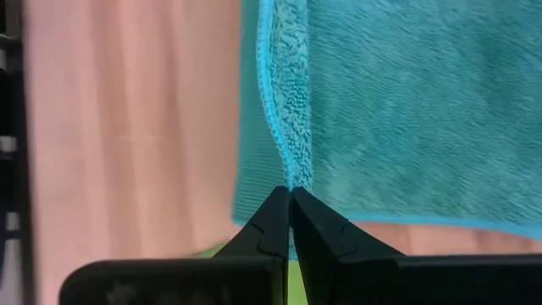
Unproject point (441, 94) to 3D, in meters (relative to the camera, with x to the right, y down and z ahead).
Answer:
(0.099, -0.033, 0.157)

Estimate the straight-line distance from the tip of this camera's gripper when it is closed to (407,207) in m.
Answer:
0.087

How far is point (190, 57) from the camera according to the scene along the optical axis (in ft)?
0.647

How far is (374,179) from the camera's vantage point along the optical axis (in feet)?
0.536

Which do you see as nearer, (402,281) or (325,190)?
(402,281)

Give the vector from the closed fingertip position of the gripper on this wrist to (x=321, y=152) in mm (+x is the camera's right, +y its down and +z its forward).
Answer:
(21, -18, 59)

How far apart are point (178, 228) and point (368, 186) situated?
0.430ft

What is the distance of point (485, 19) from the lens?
0.501 feet

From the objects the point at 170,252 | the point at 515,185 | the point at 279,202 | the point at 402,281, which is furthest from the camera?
the point at 170,252

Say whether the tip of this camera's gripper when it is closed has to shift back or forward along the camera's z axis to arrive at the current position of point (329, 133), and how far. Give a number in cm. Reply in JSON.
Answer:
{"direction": "forward", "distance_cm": 5.9}

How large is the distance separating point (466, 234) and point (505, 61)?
0.098 m

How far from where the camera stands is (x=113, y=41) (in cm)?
21.3

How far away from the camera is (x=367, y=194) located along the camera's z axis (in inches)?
6.42

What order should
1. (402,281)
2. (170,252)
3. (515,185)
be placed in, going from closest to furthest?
(402,281)
(515,185)
(170,252)

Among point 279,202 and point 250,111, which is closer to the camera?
point 279,202

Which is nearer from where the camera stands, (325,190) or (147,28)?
(325,190)

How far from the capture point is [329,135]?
0.551ft

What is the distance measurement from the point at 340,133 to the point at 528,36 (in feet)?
0.362

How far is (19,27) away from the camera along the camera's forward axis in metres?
0.232

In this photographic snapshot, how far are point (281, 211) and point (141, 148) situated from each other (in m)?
0.157

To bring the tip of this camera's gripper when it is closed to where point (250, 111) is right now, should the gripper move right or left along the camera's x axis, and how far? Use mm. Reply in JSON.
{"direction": "left", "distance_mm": 23}

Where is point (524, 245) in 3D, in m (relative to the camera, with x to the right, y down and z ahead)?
(0.136, 0.050, 0.145)

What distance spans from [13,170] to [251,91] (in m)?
0.217

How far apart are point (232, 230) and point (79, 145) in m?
0.142

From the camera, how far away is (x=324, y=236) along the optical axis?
6.7 centimetres

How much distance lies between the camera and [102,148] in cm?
21.1

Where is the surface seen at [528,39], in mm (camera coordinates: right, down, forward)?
(139, -60, 147)
